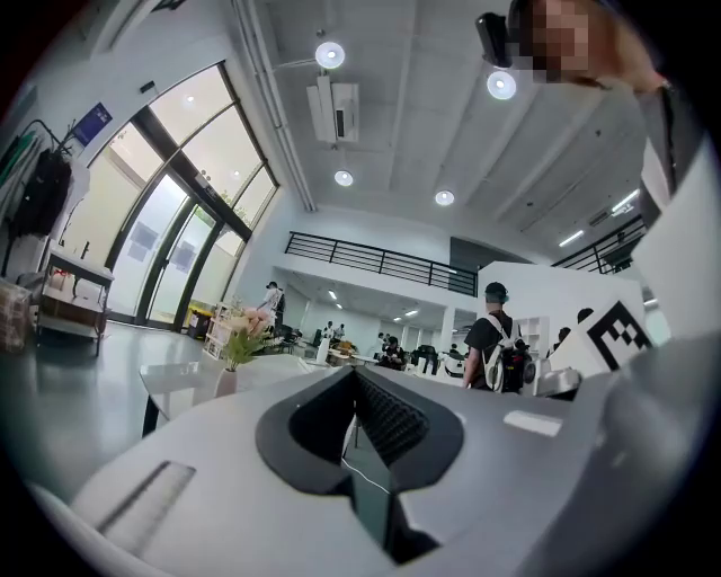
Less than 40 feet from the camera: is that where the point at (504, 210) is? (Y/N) Y
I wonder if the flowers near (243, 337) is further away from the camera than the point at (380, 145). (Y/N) N
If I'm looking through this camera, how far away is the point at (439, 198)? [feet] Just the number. 14.1
